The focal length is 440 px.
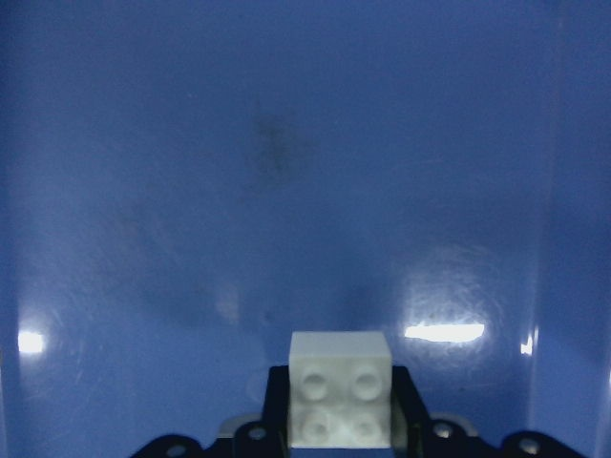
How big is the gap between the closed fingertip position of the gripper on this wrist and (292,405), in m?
0.029

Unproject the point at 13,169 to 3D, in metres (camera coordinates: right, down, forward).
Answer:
(-0.115, -0.024, 0.173)

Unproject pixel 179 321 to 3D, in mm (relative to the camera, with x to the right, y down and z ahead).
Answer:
(-53, 37, 183)

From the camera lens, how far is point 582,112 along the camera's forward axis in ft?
0.536

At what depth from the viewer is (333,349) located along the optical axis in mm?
140

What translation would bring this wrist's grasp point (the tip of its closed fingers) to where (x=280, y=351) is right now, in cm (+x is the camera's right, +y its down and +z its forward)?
(-2.4, -0.7, 2.4)

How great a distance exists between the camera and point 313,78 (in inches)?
6.73

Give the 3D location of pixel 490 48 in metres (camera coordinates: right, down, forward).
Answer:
(0.070, -0.070, 0.170)

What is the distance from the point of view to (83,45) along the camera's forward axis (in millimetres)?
168

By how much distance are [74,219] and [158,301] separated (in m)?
0.046

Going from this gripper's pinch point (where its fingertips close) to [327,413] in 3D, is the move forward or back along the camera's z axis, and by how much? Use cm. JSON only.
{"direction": "back", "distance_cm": 2.4}

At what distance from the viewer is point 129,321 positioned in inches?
7.18

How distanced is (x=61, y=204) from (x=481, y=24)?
178 mm

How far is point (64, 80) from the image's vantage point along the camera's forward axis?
0.557 feet

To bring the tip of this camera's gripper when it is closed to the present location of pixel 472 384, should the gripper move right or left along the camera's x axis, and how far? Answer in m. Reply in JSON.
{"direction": "right", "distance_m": 0.057}

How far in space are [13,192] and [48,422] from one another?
0.098 meters

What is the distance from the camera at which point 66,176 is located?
6.86 inches

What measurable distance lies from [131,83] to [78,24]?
0.095 ft

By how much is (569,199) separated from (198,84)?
14.9 cm

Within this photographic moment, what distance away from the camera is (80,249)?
0.585ft

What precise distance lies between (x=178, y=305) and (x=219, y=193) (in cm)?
5.0

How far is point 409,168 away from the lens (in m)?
0.176
